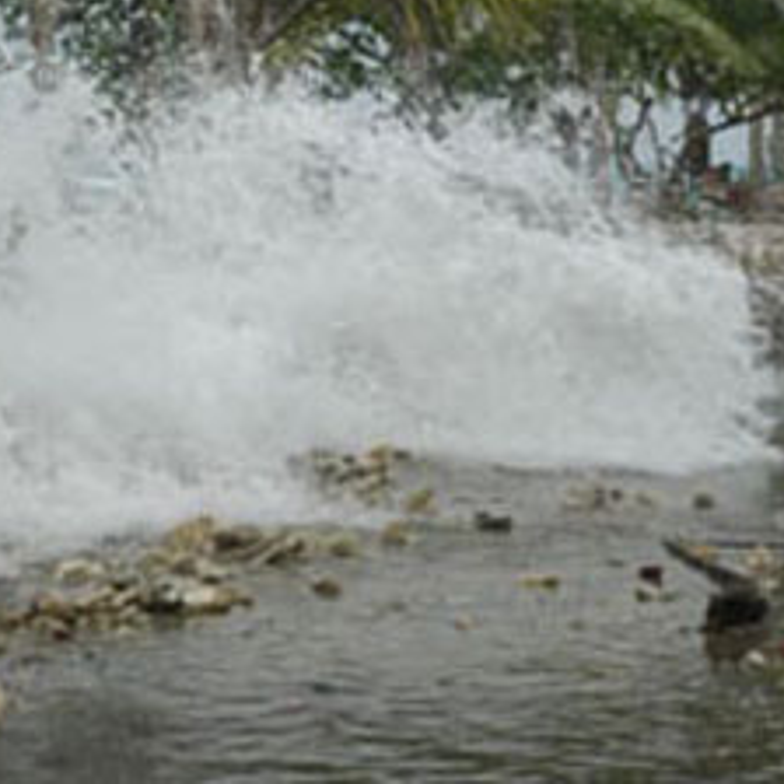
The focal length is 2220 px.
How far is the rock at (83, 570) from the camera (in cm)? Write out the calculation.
Endpoints: (52, 577), (106, 568)
True span ≈ 22.7 cm
Span in the image = √((106 - 52)² + (577 - 568)²) = 55 px
Depth = focal length · true span / span in the image = 2220 · 22.7 / 55 = 916.3 cm
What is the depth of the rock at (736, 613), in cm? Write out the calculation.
Endpoints: (703, 616), (770, 604)
True span ≈ 24.7 cm
Span in the image = √((770 - 703)² + (616 - 604)²) = 68 px
Depth = focal length · true span / span in the image = 2220 · 24.7 / 68 = 806.4 cm
